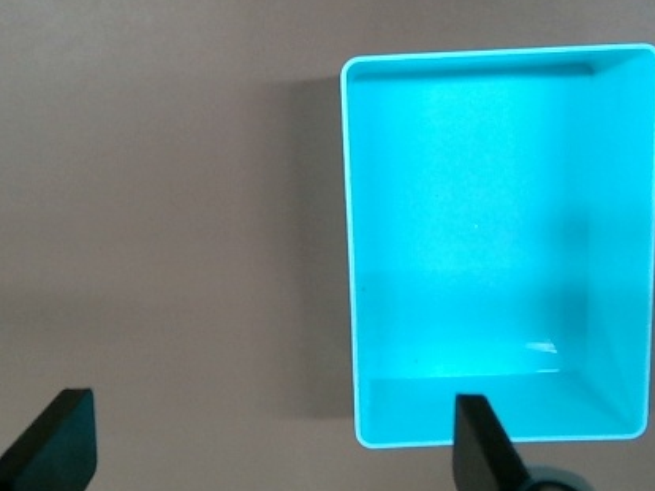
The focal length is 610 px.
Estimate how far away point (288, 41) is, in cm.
55.7
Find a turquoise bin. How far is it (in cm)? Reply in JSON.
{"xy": [500, 168], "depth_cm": 57.1}
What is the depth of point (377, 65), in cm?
50.0
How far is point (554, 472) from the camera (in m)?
0.618
